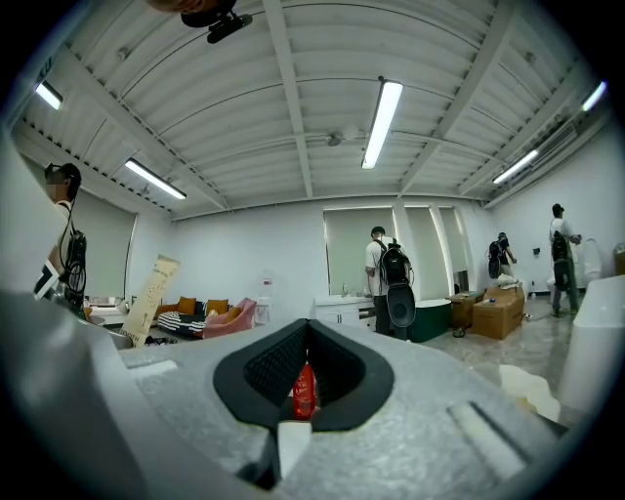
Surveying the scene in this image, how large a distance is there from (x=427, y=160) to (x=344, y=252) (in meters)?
2.094

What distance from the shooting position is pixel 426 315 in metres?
1.760

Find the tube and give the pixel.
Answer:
(151, 287)

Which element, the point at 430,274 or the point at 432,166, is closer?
the point at 432,166

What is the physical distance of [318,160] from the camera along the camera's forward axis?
2.091 m

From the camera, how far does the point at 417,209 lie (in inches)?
111.79

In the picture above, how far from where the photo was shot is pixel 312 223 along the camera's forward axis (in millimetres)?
2871

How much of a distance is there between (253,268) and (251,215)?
3.718ft

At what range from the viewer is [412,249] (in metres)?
2.622

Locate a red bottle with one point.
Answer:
(304, 388)

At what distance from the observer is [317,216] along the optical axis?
9.523 feet

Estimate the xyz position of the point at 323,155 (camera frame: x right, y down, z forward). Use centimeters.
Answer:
(20.5, -136.4, 198.8)

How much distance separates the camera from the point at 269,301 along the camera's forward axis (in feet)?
7.372

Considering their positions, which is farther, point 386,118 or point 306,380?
point 386,118

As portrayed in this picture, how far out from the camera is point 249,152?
5.917 feet

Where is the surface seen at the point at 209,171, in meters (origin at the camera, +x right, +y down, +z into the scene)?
(-1.662, -1.257, 2.008)

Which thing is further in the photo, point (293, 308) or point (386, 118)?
point (293, 308)

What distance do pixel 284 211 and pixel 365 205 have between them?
168.7 centimetres

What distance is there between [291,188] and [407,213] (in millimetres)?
2524
